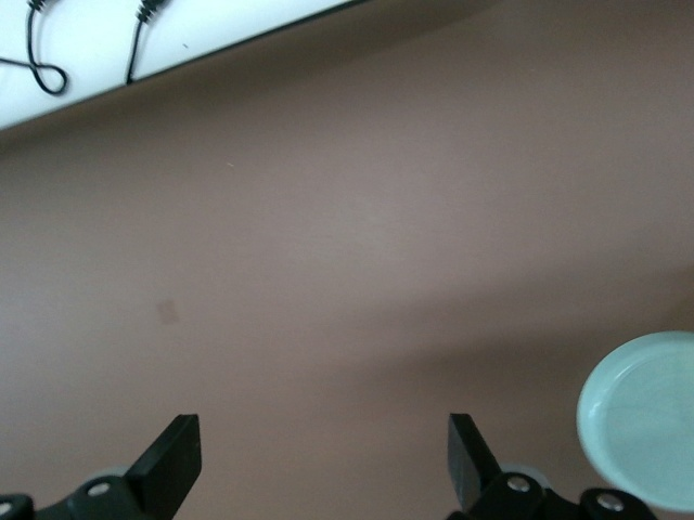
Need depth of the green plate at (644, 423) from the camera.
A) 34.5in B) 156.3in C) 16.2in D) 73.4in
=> C
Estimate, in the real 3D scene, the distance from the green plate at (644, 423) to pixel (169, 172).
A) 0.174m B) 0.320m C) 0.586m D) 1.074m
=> C
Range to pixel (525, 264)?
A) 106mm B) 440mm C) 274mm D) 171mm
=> B
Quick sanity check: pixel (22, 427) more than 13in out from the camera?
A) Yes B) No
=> A
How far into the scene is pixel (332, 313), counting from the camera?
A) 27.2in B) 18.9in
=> B
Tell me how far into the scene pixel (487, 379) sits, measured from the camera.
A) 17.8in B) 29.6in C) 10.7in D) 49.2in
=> A
